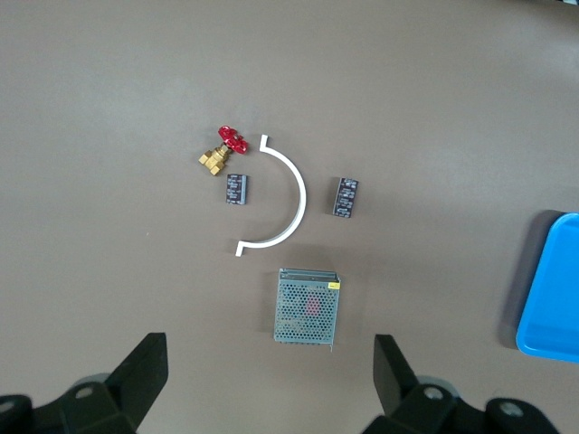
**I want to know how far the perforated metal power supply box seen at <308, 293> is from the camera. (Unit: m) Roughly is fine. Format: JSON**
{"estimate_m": 0.57}

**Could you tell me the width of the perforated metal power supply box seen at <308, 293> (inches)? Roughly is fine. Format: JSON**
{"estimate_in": 4}

